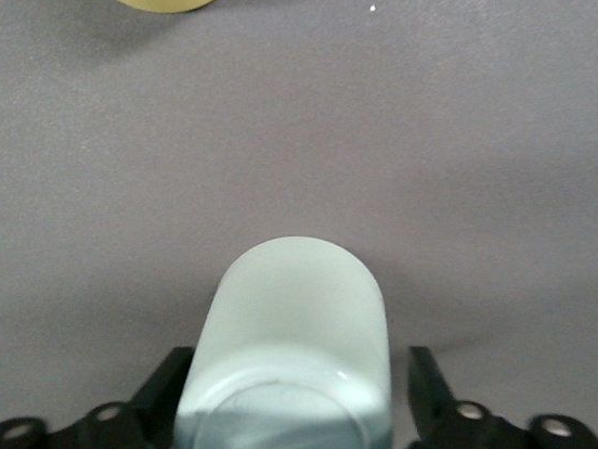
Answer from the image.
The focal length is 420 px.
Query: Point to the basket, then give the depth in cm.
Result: No basket in this image
